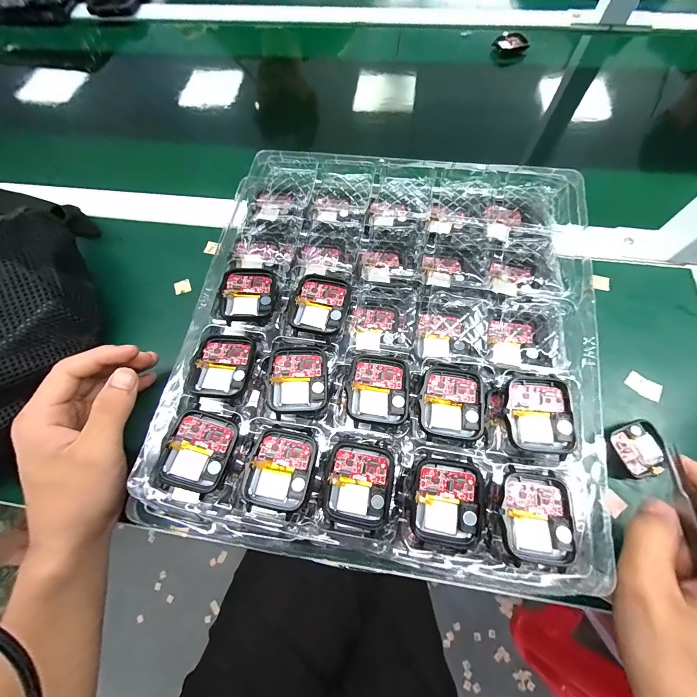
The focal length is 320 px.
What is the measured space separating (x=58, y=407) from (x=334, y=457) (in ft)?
0.631

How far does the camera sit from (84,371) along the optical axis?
23.0cm

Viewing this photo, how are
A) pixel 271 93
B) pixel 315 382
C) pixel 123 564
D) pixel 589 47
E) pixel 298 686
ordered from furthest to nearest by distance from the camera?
1. pixel 271 93
2. pixel 123 564
3. pixel 589 47
4. pixel 298 686
5. pixel 315 382

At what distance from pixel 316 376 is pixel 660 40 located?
1395mm

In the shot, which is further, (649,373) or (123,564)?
(123,564)

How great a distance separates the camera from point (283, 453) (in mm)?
195

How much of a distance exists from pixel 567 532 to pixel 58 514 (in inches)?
12.03

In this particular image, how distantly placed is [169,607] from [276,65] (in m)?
1.486

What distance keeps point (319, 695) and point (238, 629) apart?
0.098 meters

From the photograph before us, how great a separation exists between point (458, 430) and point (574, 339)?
0.333ft

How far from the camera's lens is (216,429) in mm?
198

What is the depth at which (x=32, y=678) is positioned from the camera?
5.98 inches

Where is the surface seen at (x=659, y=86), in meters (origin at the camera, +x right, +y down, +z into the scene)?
(0.896, -0.755, 0.934)

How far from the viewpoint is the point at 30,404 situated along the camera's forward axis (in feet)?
0.705

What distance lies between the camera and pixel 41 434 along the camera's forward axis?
21.2 centimetres

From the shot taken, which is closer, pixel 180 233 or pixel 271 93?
pixel 180 233

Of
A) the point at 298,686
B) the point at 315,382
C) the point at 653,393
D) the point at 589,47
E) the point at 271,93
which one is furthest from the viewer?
the point at 271,93

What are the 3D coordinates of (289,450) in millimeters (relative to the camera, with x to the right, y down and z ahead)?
(-35, 61, 196)

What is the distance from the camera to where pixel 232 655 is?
325 millimetres

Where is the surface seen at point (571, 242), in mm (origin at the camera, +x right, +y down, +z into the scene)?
(239, -114, 348)

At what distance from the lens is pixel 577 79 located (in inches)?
22.07

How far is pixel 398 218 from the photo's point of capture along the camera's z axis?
271mm
